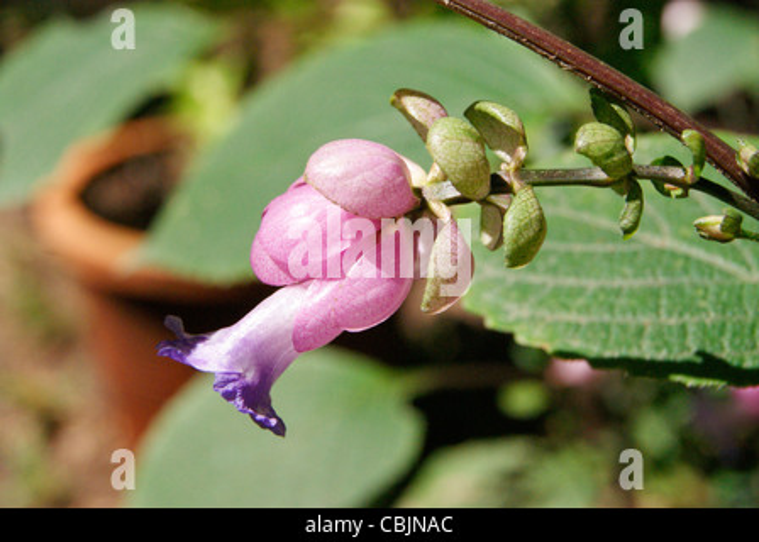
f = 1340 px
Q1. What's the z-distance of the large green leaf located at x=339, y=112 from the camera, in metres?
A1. 0.314 metres.

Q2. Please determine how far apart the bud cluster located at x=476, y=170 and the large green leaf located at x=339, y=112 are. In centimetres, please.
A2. 15.5 centimetres.

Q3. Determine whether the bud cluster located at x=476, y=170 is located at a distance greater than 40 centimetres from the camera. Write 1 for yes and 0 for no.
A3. 0

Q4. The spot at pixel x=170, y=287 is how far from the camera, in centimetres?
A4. 41.8 centimetres.

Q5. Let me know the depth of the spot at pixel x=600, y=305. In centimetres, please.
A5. 20.6 centimetres.

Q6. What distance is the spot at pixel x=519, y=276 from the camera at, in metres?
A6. 0.217 metres.

